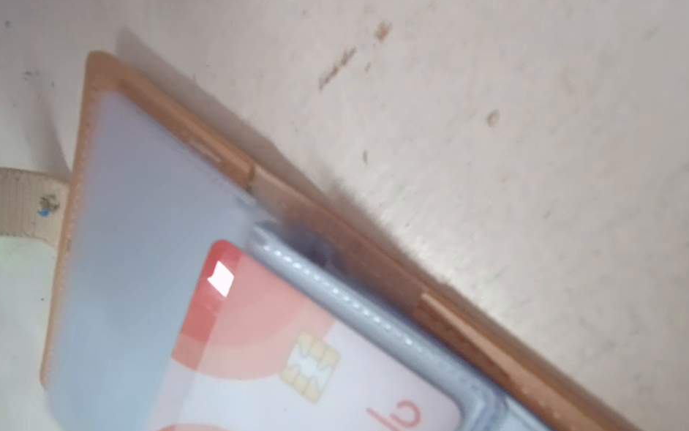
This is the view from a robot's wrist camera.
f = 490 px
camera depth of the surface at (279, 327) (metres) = 0.089
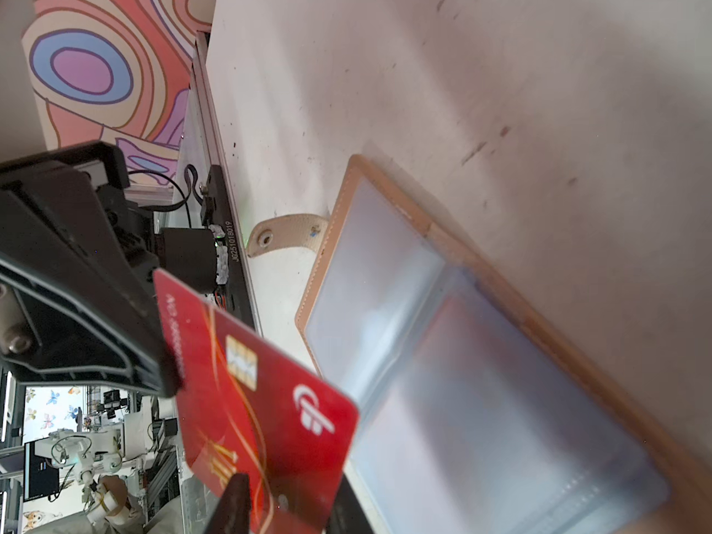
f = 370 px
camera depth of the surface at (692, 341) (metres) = 0.090
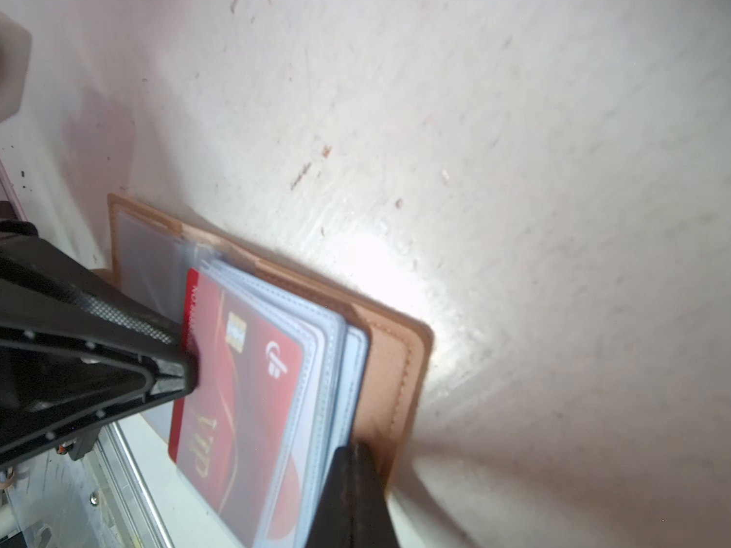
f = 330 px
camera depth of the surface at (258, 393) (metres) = 0.101
